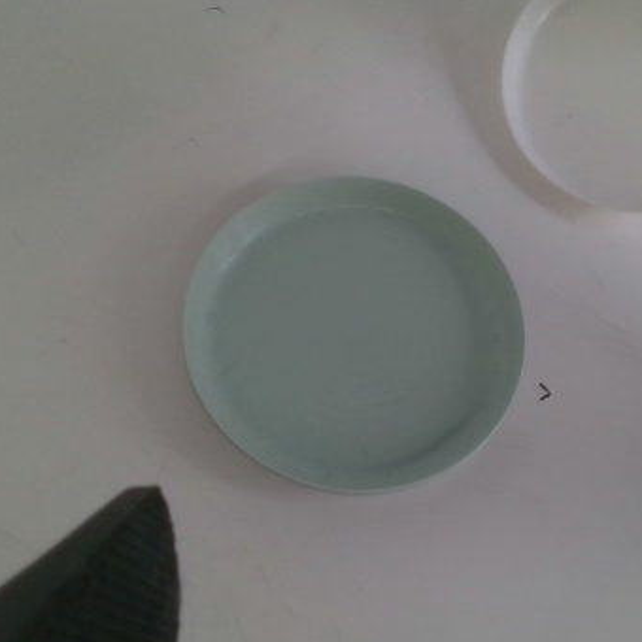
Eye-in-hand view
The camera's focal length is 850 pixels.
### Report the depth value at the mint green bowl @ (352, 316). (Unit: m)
Approx. 0.496 metres

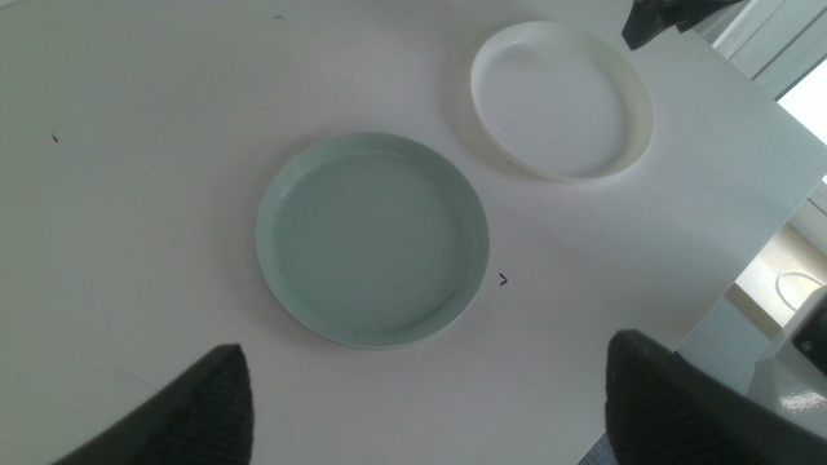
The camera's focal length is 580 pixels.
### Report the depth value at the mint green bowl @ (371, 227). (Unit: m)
Approx. 0.499 metres

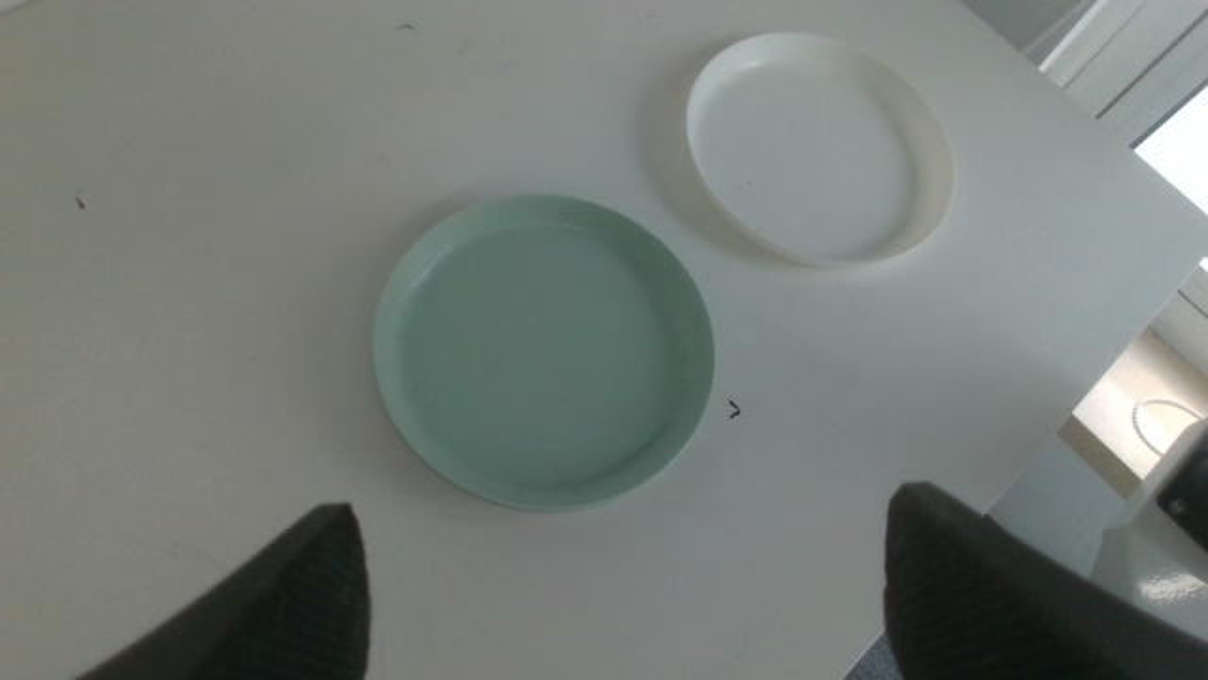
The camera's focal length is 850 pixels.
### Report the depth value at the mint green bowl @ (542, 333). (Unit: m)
Approx. 0.499 metres

